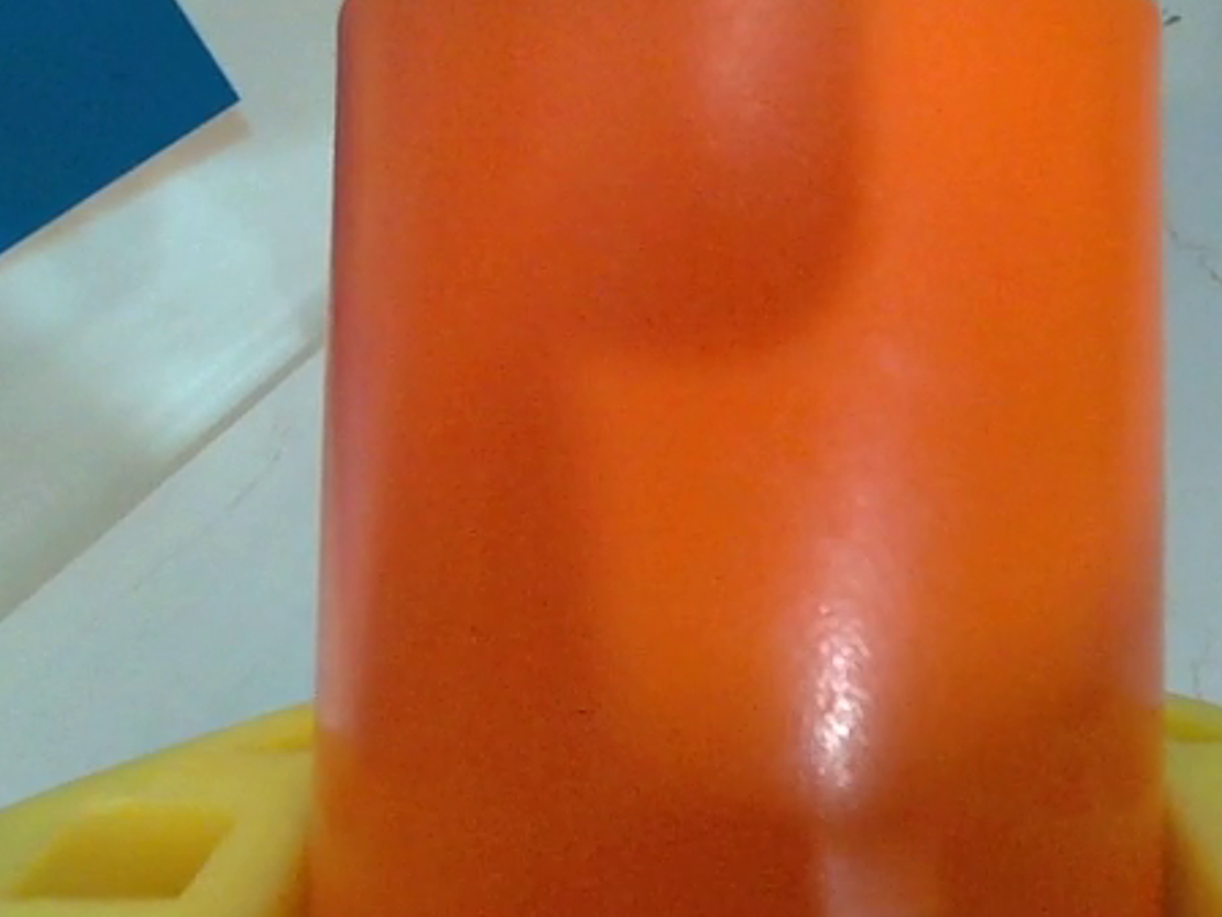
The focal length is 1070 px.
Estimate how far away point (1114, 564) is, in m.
0.061
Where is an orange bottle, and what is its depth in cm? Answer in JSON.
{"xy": [741, 559], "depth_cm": 5.3}
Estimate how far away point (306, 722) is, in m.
0.078
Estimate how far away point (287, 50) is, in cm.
57.8
